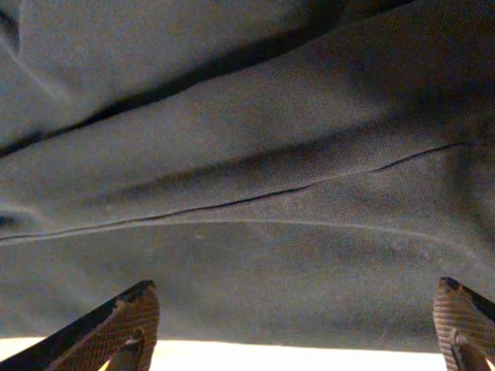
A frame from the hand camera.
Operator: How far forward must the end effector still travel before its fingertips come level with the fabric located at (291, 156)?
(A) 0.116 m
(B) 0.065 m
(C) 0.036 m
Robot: (B)
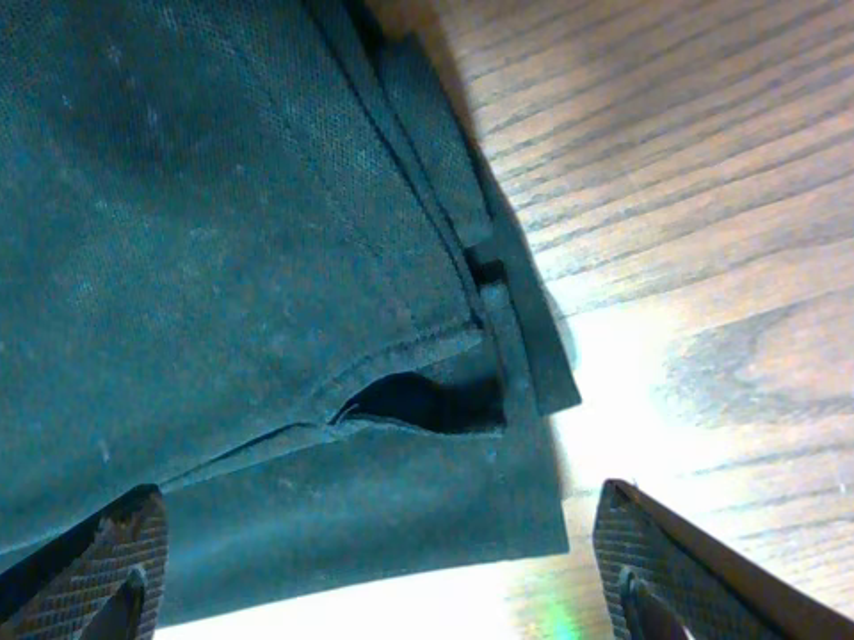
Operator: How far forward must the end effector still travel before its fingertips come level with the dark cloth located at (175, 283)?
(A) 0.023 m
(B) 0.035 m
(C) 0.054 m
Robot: (C)
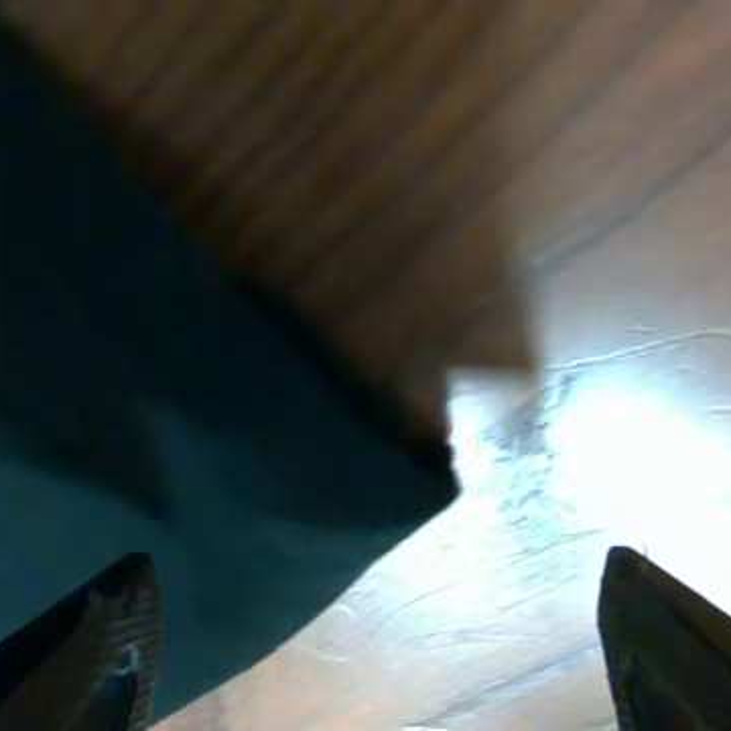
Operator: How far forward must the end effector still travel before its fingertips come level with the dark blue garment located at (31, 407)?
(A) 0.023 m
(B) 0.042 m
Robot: (A)
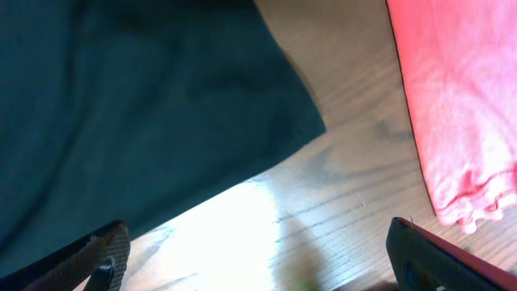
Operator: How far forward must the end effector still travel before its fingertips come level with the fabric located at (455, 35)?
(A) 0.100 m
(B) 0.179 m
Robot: (B)
